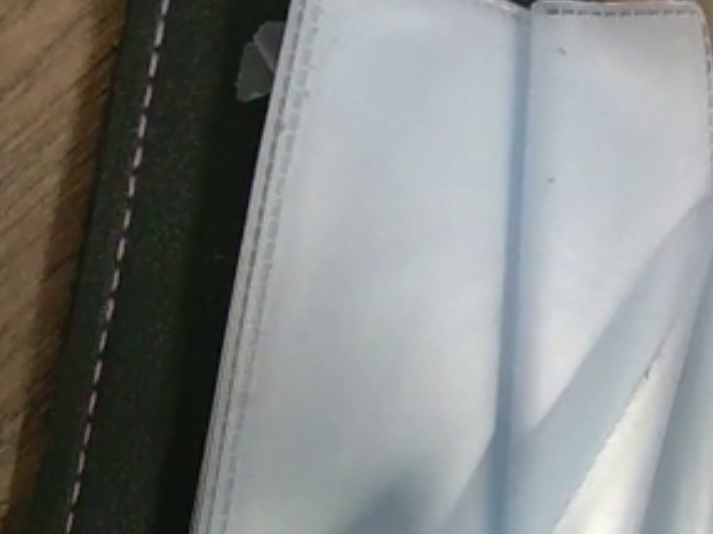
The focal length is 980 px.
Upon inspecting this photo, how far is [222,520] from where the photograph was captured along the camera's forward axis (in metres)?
0.09

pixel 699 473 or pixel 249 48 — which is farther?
pixel 699 473

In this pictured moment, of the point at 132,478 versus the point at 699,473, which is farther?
the point at 699,473

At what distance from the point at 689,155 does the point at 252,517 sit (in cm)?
6.5

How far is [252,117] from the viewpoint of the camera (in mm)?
98

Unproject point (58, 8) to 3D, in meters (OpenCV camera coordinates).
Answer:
(-0.028, -0.024, 0.093)

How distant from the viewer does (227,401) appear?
0.302 ft

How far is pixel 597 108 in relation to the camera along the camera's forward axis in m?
0.11

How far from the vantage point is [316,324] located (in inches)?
3.74

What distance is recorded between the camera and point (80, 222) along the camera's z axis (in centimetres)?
9.6

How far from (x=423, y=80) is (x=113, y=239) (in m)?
0.03

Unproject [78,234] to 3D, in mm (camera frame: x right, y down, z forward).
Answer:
(-27, -3, 96)

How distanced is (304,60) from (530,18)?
27 mm

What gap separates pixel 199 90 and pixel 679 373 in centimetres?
6.4

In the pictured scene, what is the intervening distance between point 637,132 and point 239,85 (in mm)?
45

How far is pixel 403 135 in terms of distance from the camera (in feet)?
0.32

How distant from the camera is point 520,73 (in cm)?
10.4

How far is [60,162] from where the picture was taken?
0.09 metres

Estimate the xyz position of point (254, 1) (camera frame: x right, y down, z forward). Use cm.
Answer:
(-1.0, -2.6, 9.7)

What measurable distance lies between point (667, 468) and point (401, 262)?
0.05 meters
